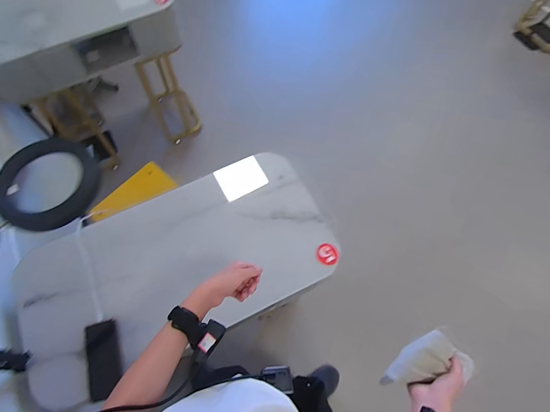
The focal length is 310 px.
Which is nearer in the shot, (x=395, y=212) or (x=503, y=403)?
(x=503, y=403)

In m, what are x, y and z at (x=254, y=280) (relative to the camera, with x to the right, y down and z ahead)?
(-0.044, 0.151, 0.632)

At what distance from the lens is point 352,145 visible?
226.4cm

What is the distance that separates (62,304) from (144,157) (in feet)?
4.787

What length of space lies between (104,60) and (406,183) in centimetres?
191.4

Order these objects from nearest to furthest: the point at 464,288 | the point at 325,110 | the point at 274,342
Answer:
the point at 274,342 → the point at 464,288 → the point at 325,110

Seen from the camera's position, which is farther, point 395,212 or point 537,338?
point 395,212

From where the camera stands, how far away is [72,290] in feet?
2.363

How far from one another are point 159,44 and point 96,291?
3.877 feet

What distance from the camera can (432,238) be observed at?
206.8cm

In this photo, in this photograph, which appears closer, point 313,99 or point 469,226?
point 469,226

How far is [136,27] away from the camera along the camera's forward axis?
1276 mm

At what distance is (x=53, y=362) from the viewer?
65.8 centimetres

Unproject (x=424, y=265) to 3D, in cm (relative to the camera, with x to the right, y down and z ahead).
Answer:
(92.1, 37.2, 204.7)

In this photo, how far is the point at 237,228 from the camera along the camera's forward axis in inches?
35.57

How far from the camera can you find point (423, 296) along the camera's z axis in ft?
6.593

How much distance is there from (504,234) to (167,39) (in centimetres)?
206.0

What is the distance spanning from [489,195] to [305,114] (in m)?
1.229

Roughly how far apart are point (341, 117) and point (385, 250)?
38.74 inches

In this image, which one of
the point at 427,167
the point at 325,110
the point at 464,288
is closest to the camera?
the point at 464,288

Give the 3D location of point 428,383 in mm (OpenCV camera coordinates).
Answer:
(277, 324, 599)

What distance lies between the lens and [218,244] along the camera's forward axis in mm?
887

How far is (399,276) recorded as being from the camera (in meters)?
2.088
